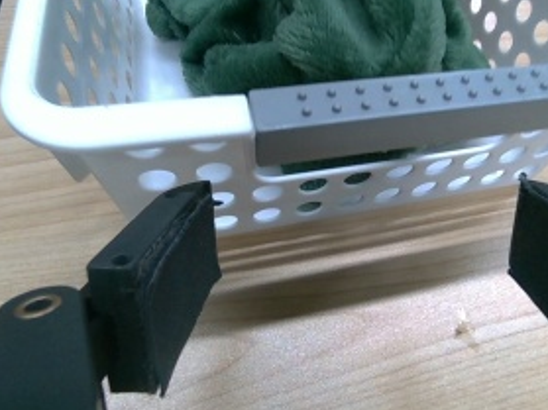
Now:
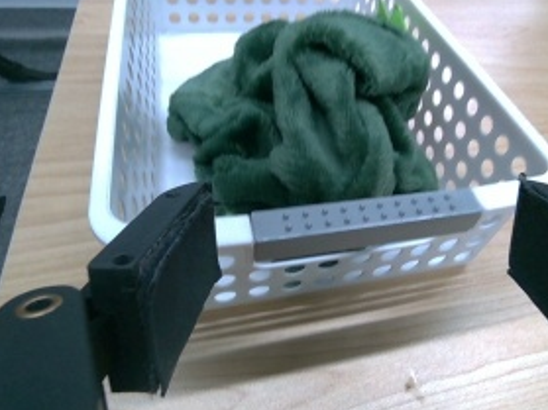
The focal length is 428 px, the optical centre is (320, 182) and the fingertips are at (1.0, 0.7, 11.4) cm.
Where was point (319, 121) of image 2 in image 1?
out of view
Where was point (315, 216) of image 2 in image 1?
[346, 96]
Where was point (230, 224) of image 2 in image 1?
[219, 108]
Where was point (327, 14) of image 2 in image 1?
out of view
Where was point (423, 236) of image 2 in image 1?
[495, 133]
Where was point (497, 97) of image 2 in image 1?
out of view
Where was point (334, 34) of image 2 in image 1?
out of view
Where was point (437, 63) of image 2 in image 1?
out of view
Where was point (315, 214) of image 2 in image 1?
[345, 94]
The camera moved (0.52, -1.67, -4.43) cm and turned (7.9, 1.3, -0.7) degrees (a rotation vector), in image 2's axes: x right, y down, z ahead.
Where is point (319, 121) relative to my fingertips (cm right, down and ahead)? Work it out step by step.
Match in image 1: out of view, so can't triangulate
Depth ~ 17.8 cm
Right of the camera = (x - centre x) * depth / focal length = (319 - 320) * 17.8 / 428 = 0.0 cm
Down from the camera = (y - centre y) * depth / focal length = (121 - 182) * 17.8 / 428 = -2.5 cm
From the fingertips = (right, down, depth) - fingertips = (0.0, -2.5, 17.8) - (1.0, 0.7, 11.4) = (-1.0, -3.2, 6.4) cm
Between the fingers? no
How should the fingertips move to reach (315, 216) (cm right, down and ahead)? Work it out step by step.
Match in image 1: (346, 96)
Lens distortion: small
Corrected for the turn = (346, 96) rotated by (-7.9, -1.3, 0.7) degrees = (337, 156)
Parallax in y = 156 - 216 = -60 px
Pixels from centre = 156 - 182 = -26 px
Depth = (focal length * move down - pixels from centre * move ahead) / parallax = (428 * (-1.67) - (-26) * (-4.43)) / (-60) = (-714.76 - 115.18) / (-60) = -829.94 / (-60) = 13.8 cm
Right of the camera = (x - centre x) * depth / focal length = (315 - 320) * 13.8 / 428 = -0.2 cm
Down from the camera = (y - centre y) * depth / focal length = (216 - 182) * 13.8 / 428 = 1.1 cm
From the fingertips = (right, down, depth) - fingertips = (-0.2, 1.1, 13.8) - (1.0, 0.7, 11.4) = (-1.2, 0.4, 2.4) cm
Between the fingers? no
